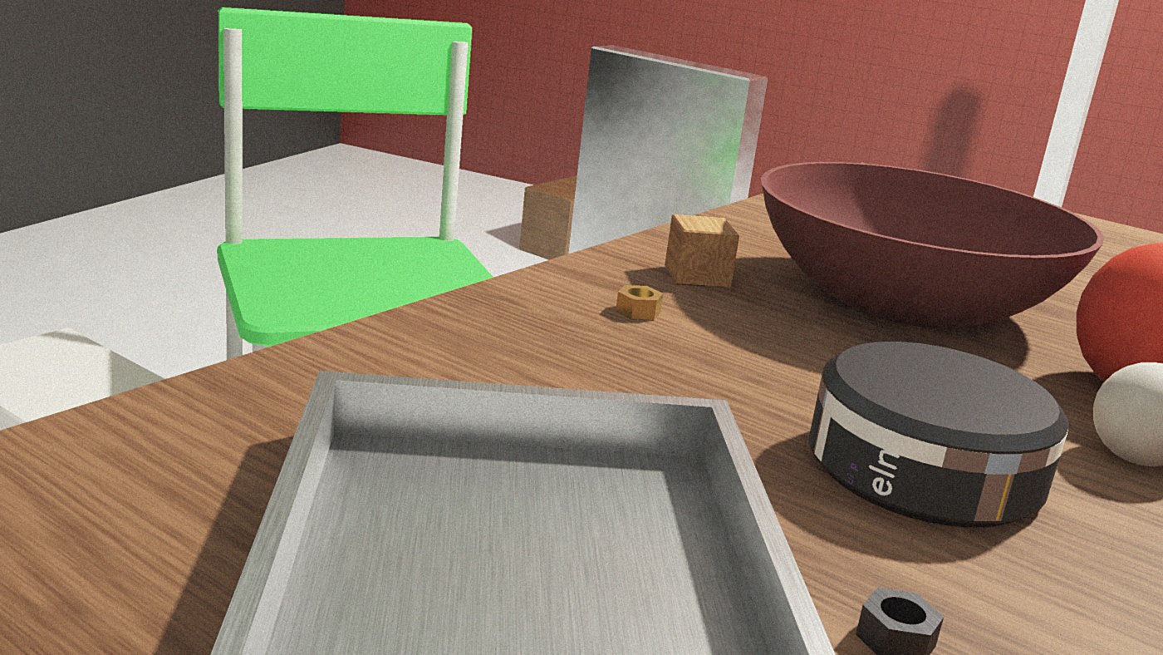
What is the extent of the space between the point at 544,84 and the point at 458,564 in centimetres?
400.9

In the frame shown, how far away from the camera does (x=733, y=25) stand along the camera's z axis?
12.648ft

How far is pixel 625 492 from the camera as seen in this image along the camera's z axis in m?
0.361

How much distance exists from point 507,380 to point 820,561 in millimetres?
151

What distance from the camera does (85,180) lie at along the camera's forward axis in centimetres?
340.9

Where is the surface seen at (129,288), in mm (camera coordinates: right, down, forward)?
(-1181, -103, 2888)

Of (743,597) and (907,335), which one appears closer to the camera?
(743,597)

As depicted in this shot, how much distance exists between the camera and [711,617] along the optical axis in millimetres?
302

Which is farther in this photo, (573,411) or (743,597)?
(573,411)

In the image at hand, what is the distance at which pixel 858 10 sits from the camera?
144.88 inches

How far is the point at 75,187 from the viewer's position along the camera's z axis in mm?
3379

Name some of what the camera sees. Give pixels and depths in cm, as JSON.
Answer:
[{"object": "nut", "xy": [899, 623], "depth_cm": 29.7}, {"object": "bowl", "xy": [929, 219], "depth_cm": 64.0}]

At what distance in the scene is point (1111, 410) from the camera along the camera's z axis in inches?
16.51

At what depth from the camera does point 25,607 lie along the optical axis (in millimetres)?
280

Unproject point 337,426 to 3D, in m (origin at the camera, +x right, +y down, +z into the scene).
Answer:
(-0.083, 0.034, 0.376)

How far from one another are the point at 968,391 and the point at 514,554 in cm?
17.5

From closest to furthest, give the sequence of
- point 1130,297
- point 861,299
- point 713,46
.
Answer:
point 1130,297
point 861,299
point 713,46

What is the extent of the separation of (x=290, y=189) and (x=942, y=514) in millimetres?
3771
